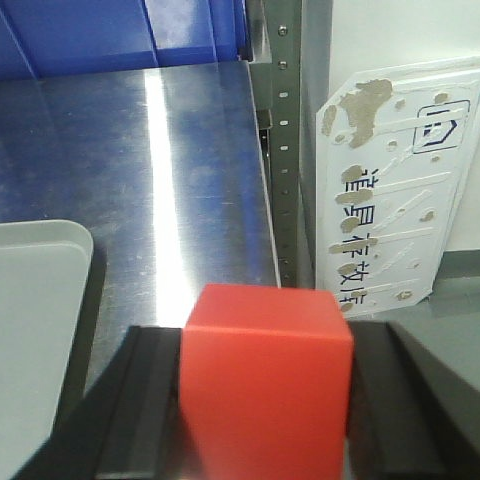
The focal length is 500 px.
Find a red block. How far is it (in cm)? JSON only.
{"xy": [265, 360], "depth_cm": 9.5}
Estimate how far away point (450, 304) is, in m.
1.29
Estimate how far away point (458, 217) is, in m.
1.12
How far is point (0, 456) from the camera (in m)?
0.27
